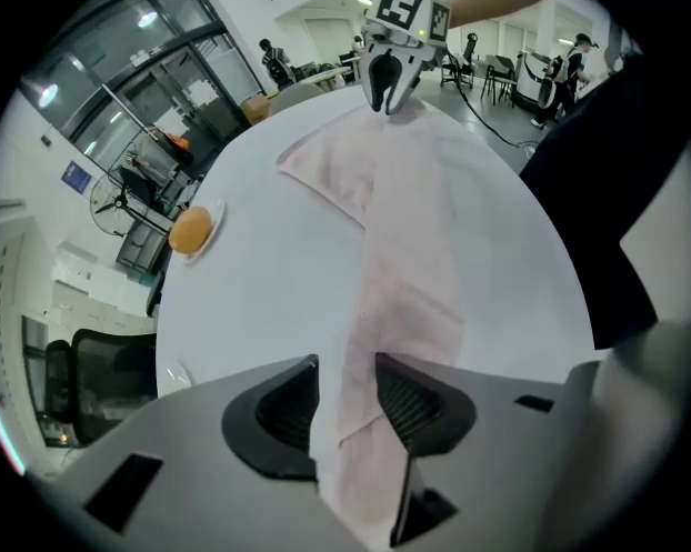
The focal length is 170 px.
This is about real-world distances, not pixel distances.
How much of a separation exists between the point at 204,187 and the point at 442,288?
2.071ft

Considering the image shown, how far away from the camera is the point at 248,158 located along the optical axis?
0.349 m

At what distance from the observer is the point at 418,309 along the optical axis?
0.438ft

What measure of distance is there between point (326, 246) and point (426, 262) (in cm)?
10.5

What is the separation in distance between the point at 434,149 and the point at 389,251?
0.196 meters

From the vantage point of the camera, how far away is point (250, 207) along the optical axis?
0.254m

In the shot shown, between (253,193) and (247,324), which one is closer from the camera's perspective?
(247,324)

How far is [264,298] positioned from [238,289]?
0.168 feet

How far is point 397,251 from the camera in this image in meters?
0.155

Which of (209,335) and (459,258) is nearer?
(459,258)

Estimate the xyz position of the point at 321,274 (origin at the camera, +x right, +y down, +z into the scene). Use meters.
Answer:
(-0.025, -0.001, 0.173)

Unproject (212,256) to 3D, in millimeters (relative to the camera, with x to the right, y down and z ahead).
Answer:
(-226, -34, 240)

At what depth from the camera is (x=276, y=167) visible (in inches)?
11.08

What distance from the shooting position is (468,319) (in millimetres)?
123

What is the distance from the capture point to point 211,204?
0.308 m

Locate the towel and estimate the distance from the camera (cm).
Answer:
(399, 249), 15.5 cm

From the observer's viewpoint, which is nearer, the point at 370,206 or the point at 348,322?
the point at 348,322

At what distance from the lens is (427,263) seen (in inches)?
5.64
